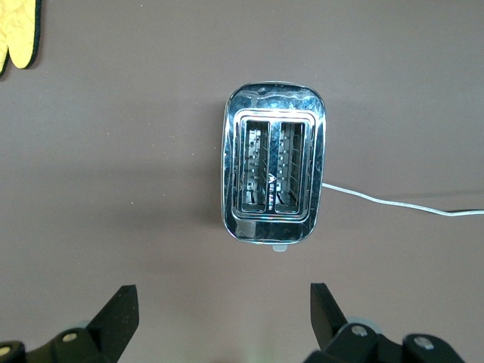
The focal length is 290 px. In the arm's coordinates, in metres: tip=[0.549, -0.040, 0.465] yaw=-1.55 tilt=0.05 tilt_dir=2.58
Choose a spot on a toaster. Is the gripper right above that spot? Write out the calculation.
Toaster: pixel (272, 178)
Spot straight below the gripper: (240, 192)
Gap right in the image ≈ 0.049 m
Gap up in the image ≈ 0.021 m
Image right, in the arm's axes = (cos(yaw), sin(yaw)) = (cos(-1.55), sin(-1.55)) = (0.021, -1.000)
Image up, in the arm's axes = (-sin(yaw), cos(yaw)) = (1.000, 0.021)
Move = gap right × image right + gap up × image up = 0.049 × (0.021, -1.000) + 0.021 × (1.000, 0.021) = (0.022, -0.049) m
Goal = tip + move = (0.549, -0.040) + (0.022, -0.049) = (0.571, -0.089) m
Length of the move = √(0.022² + (-0.049)²) = 0.054 m
Lined up (within 0.02 m)? 0.054 ≥ 0.02, so no
